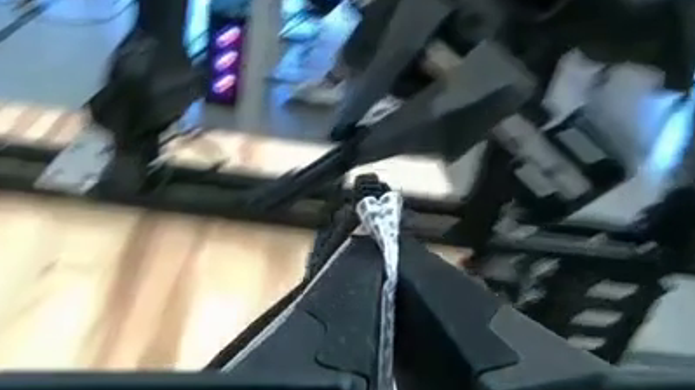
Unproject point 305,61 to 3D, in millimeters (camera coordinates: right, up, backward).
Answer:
(-242, 766, -3207)

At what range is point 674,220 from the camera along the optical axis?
630 mm

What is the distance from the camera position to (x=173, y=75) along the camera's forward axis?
0.499m

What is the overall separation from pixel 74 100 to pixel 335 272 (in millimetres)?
2788

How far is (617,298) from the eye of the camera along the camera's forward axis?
650mm

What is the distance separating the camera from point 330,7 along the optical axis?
27.7 cm

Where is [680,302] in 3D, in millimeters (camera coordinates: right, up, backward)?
(1250, -401, -2156)

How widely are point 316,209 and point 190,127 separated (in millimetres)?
210

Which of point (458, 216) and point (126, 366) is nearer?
point (126, 366)

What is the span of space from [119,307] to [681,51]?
1.425ft

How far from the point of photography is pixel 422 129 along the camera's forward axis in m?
0.225

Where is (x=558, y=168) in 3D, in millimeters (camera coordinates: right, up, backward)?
(96, 12, -258)

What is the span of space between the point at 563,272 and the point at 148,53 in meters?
0.487

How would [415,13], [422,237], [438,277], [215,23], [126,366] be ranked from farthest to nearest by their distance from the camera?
[215,23] > [422,237] > [126,366] > [415,13] > [438,277]

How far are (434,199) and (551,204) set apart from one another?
385mm

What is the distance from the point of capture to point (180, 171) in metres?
0.600

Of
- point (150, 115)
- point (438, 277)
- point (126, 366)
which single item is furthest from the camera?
point (150, 115)

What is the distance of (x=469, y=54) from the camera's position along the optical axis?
0.758ft

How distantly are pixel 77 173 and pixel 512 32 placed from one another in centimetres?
47.5

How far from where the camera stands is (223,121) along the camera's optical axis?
7.897ft

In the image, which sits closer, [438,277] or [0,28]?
[438,277]

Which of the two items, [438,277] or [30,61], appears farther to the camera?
[30,61]

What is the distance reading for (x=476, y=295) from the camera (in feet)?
0.254
